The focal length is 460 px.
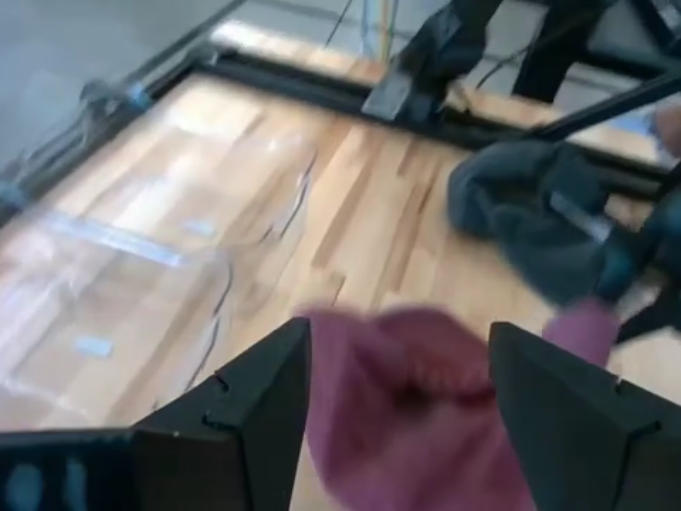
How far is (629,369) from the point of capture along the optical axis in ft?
1.43

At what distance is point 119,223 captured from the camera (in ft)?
1.69

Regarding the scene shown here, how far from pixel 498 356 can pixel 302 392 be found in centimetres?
4.3

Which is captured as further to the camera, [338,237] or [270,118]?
[270,118]

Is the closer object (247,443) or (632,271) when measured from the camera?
(247,443)

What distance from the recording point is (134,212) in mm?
528

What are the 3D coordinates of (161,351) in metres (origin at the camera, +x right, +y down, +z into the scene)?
(-0.161, 0.087, 0.421)

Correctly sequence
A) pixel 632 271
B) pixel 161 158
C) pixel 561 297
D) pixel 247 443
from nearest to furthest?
pixel 247 443 → pixel 632 271 → pixel 561 297 → pixel 161 158

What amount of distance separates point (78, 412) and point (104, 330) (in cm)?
7.7

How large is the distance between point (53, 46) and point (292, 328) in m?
2.89

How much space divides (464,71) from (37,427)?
0.59m

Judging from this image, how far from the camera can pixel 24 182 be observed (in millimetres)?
535

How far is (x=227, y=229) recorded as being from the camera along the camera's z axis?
520 millimetres

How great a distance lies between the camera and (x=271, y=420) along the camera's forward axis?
0.07 metres

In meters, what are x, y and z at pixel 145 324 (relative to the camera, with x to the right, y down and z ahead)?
(-0.182, 0.064, 0.437)

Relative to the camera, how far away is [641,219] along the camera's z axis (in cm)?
57.8

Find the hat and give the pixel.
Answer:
(432, 391)

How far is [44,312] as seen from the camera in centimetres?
43.8
